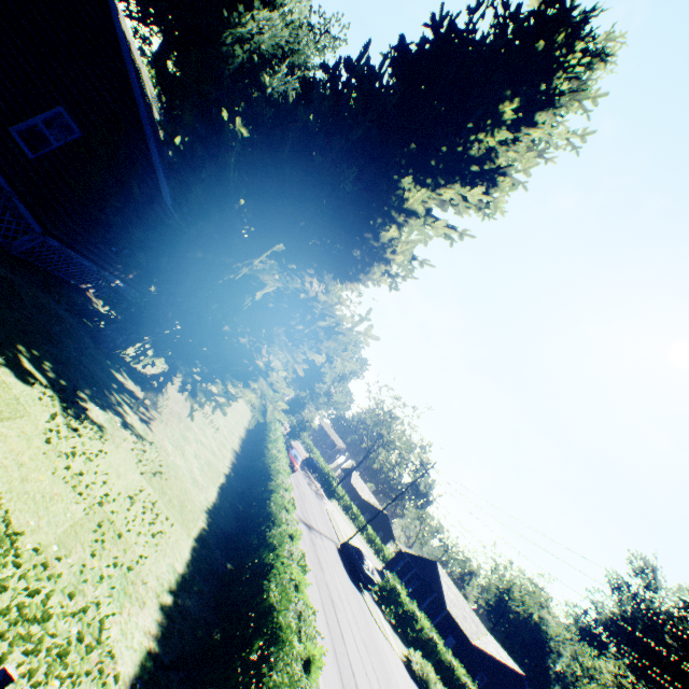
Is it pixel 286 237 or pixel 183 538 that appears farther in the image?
pixel 286 237

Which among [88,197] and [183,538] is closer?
[183,538]

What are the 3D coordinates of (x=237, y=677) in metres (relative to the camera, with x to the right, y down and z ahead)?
(-1.55, 4.82, 4.98)

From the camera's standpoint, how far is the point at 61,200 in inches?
397

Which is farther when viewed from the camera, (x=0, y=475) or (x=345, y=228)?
(x=345, y=228)

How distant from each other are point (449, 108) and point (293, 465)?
2988cm

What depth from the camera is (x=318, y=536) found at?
2423cm

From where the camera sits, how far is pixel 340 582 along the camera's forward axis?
819 inches

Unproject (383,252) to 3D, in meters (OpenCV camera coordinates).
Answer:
(1.39, -3.25, 12.17)

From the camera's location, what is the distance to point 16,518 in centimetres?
470

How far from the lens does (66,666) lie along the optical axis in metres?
4.01

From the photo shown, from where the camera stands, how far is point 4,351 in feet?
22.2

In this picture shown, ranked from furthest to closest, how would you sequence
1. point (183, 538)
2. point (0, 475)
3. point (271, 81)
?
point (271, 81) → point (183, 538) → point (0, 475)

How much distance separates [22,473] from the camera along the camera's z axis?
527 centimetres

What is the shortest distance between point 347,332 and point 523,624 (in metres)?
72.4

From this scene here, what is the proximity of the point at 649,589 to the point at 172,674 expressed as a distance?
66604mm

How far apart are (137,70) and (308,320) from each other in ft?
30.9

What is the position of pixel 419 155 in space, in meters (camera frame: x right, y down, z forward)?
(2.47, -6.23, 11.37)

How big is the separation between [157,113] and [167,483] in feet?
43.7

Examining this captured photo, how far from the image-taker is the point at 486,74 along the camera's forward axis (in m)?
12.5

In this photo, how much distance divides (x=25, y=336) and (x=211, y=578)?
7017 millimetres

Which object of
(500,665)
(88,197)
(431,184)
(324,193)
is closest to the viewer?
(88,197)

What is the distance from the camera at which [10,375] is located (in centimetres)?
647
